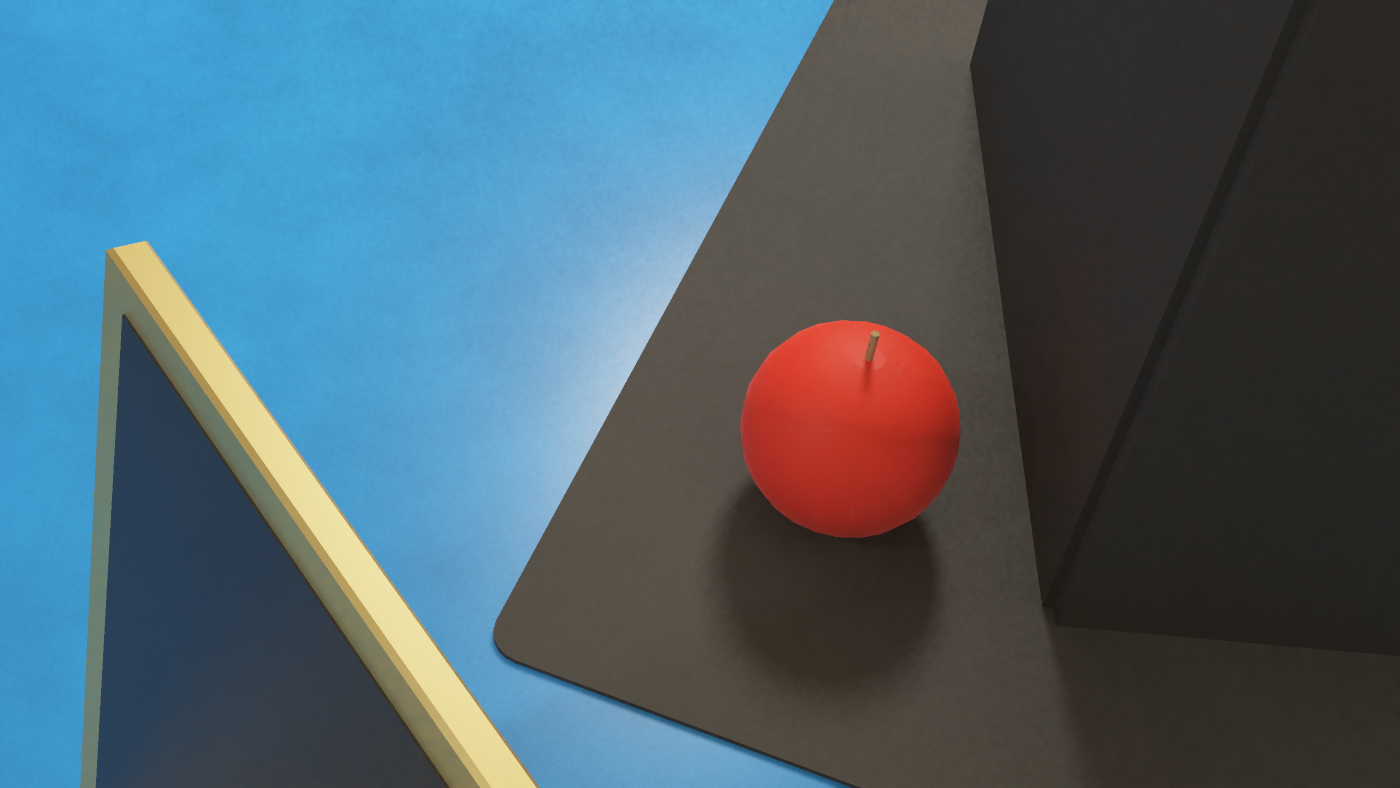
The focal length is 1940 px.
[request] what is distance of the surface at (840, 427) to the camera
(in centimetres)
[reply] About 55.6cm from the camera.
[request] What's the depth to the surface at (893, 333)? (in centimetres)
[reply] Looks like 58.1cm.
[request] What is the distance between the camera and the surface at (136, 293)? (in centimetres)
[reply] The surface at (136, 293) sits about 34.4cm away.
